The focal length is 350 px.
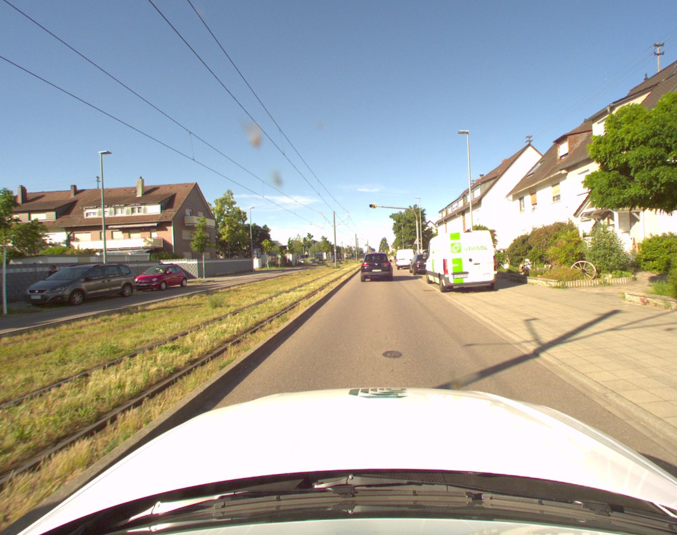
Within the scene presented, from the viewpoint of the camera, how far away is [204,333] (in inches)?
307

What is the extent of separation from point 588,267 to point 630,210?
531cm

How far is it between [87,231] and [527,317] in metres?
50.5

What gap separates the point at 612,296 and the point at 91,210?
5198cm

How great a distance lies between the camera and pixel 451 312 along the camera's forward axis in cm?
890

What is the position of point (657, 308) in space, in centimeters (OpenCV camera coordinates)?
(680, 86, 690)

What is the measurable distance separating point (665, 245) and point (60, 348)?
1829cm

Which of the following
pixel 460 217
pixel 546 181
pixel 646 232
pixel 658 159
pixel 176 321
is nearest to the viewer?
pixel 658 159

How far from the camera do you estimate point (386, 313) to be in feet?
30.2

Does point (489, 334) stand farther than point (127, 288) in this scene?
No

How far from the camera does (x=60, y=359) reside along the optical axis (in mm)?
6499

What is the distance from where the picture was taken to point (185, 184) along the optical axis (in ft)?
156

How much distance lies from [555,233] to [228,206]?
2312 inches

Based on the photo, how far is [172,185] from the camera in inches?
1893

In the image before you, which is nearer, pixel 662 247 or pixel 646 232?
pixel 662 247

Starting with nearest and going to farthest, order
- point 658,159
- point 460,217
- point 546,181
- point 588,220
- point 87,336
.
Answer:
1. point 658,159
2. point 87,336
3. point 588,220
4. point 546,181
5. point 460,217

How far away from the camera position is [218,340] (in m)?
7.17

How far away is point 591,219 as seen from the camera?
1818 centimetres

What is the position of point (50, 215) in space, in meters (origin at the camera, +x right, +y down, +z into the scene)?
(-34.07, -6.26, 45.81)

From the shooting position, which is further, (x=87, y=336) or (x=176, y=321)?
(x=176, y=321)

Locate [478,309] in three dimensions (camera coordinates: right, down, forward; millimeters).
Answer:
(3713, 1085, 9020)

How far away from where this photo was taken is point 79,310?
14.7 metres

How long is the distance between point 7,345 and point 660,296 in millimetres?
13813
